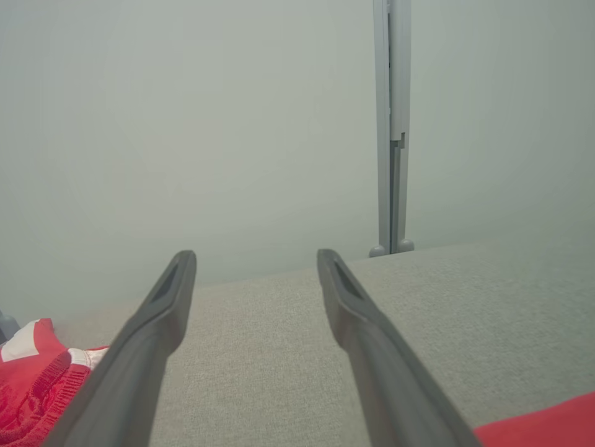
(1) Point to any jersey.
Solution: <577, 416>
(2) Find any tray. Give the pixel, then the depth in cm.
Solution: No tray in view, so I can't say.
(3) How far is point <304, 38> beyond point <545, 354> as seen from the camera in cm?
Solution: 33.4 cm.
